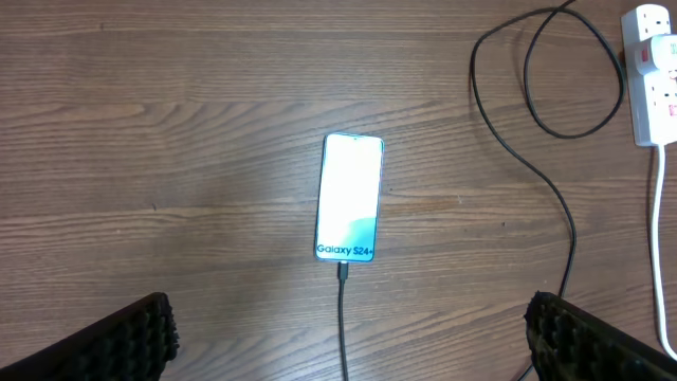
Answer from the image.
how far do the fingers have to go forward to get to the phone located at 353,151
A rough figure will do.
Roughly 34 cm.

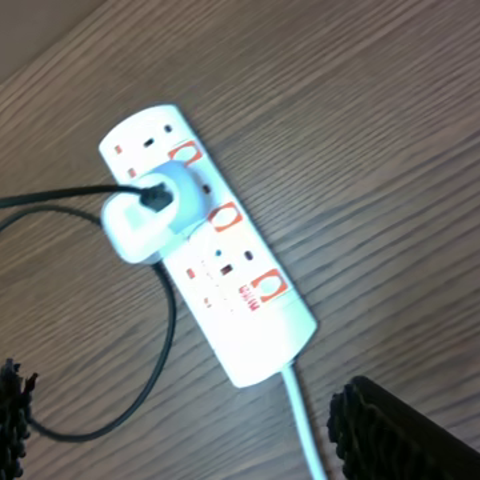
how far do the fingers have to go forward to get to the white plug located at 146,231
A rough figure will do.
Roughly 18 cm.

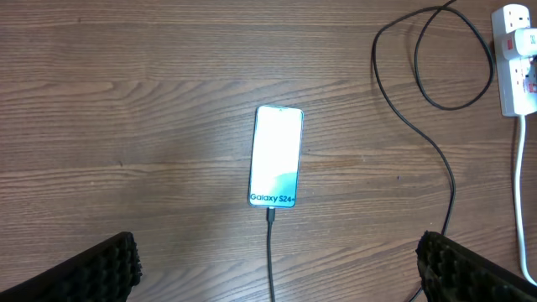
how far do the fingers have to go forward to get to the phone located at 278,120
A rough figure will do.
Roughly 34 cm.

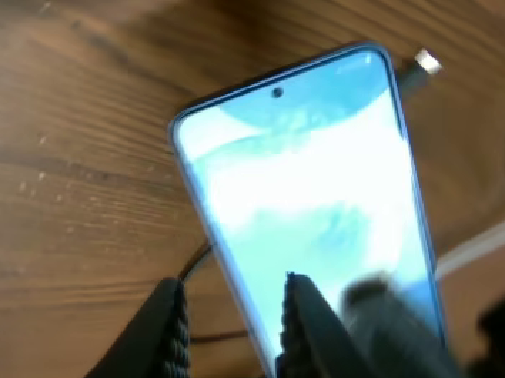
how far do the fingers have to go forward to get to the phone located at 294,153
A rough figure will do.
Roughly 7 cm.

